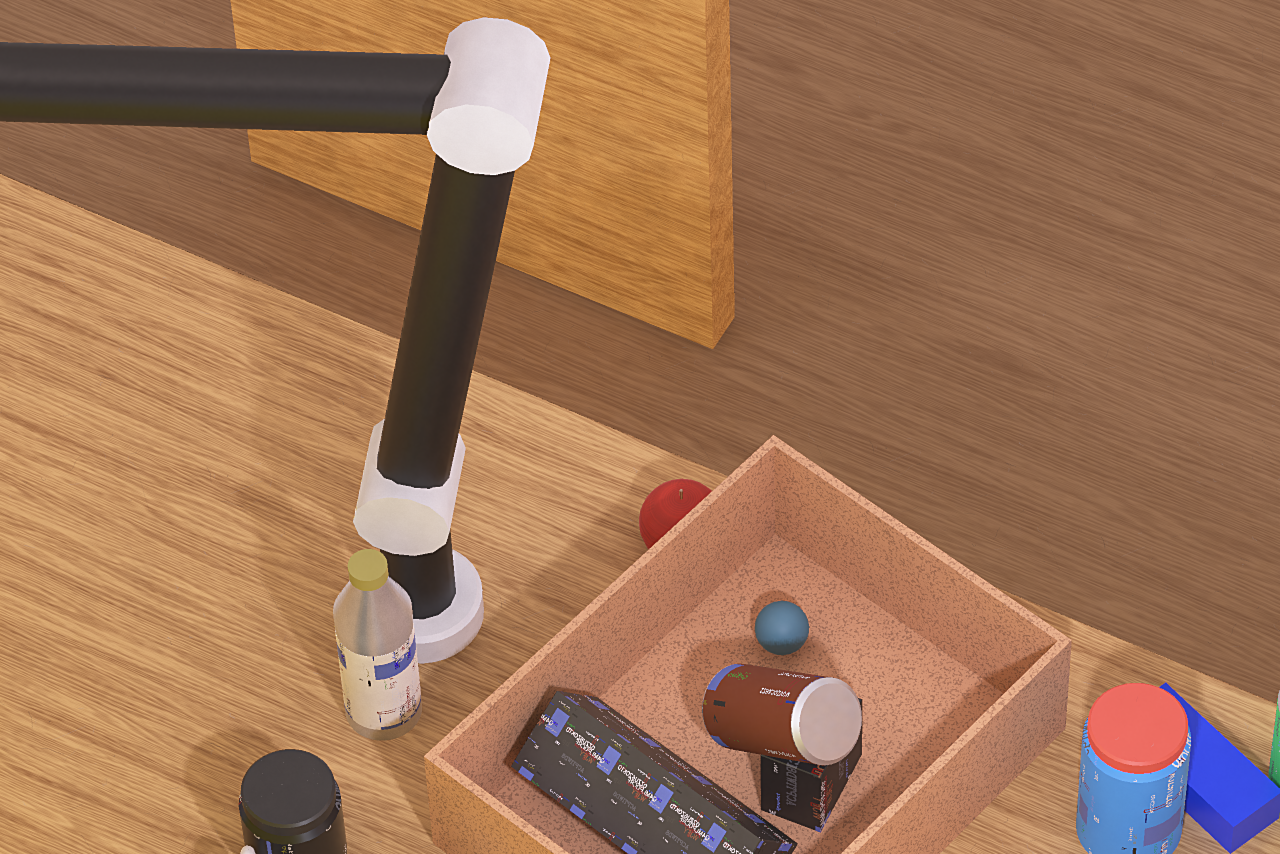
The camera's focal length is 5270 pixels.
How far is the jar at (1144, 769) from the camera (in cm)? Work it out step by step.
Actual size ~ 8.0 cm
Edges: (1080, 765), (1187, 773)
Size in pixels = sqrt((1187 - 1080)**2 + (773 - 765)**2) = 107 px
Distance = focal length * actual size / size in pixels = 5270 * 8.0 / 107 = 394.0 cm
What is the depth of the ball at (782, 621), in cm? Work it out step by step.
Actual size ~ 4.1 cm
Edges: (782, 601), (782, 654)
Size in pixels = 654 - 601 = 53 px
Distance = focal length * actual size / size in pixels = 5270 * 4.1 / 53 = 407.7 cm
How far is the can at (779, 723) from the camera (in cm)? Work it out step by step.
Actual size ~ 6.4 cm
Edges: (774, 756), (788, 671)
Size in pixels = sqrt((788 - 774)**2 + (756 - 671)**2) = 86 px
Distance = focal length * actual size / size in pixels = 5270 * 6.4 / 86 = 392.2 cm
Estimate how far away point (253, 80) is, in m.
3.671
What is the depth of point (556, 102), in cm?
528.9
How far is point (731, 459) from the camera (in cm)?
539.2
